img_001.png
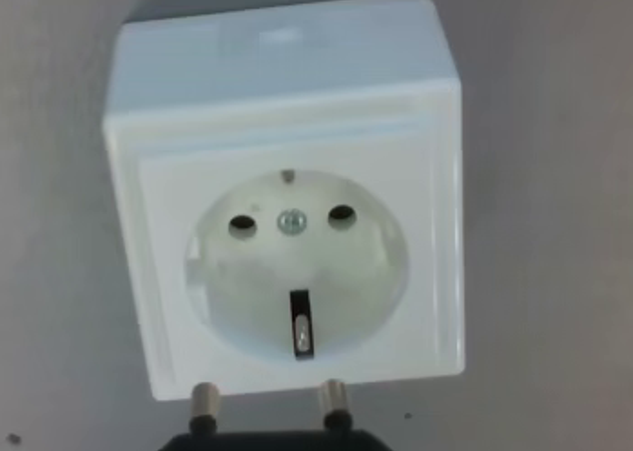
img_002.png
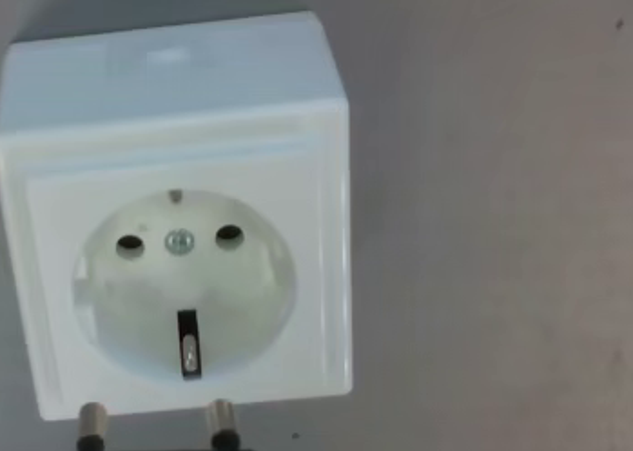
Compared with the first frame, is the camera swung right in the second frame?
yes
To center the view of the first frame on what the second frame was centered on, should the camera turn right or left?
right
